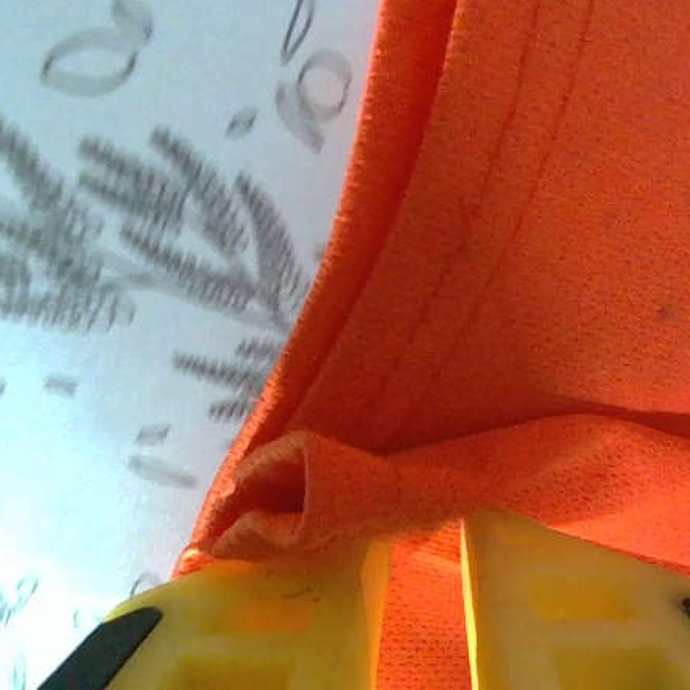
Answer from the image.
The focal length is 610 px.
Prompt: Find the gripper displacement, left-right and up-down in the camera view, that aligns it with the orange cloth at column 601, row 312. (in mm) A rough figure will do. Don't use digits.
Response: right by twenty-four millimetres / up by thirty-six millimetres

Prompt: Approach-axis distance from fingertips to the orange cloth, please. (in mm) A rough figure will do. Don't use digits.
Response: five millimetres

